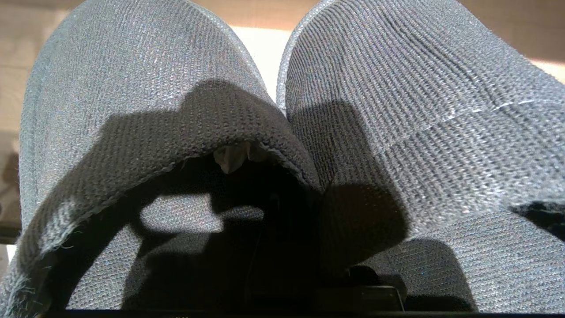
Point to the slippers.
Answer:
(397, 88)

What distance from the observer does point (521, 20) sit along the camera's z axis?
0.554m

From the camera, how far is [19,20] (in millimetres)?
543

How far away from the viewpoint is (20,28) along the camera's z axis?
21.40 inches

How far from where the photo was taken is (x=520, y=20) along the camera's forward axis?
1.817 feet

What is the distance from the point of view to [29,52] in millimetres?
544

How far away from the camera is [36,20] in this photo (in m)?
0.544

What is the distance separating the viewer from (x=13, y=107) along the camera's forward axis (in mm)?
547
